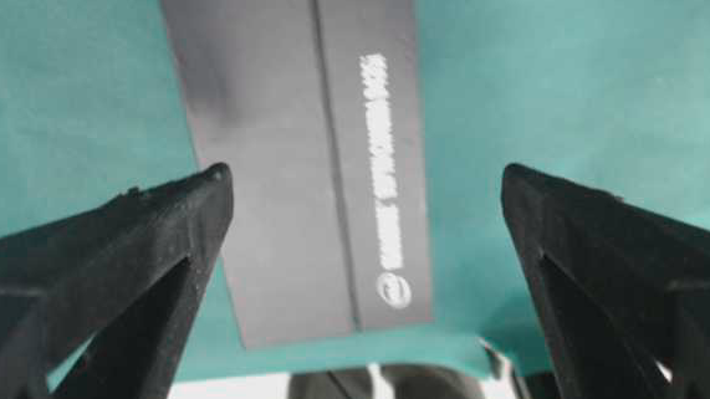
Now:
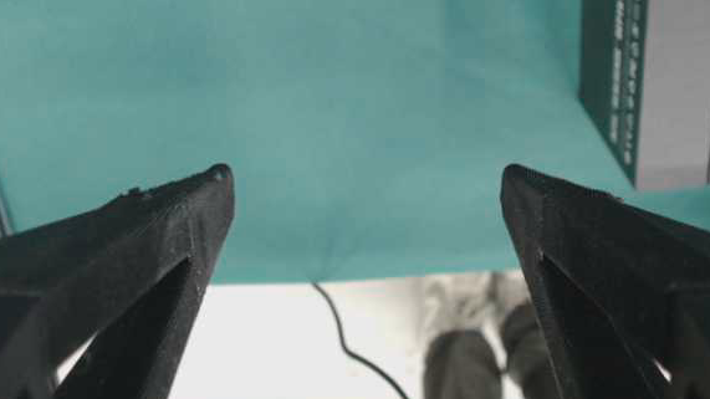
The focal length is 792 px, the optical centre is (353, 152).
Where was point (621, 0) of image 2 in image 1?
hidden
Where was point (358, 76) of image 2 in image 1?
out of view
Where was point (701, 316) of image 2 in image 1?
on the gripper
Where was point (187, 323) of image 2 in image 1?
on the gripper
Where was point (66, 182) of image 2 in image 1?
out of view
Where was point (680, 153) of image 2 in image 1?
[305, 297]
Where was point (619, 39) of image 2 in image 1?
hidden
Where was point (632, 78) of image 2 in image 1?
hidden
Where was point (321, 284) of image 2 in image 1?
out of view
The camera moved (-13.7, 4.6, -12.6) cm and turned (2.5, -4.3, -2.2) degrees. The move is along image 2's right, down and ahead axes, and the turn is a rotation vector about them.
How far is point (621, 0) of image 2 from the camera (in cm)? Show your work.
In image 1: hidden, so can't triangulate
Estimated depth ≈ 33.0 cm
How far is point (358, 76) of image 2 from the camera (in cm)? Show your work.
In image 1: out of view, so can't triangulate
Estimated depth ≈ 40.4 cm
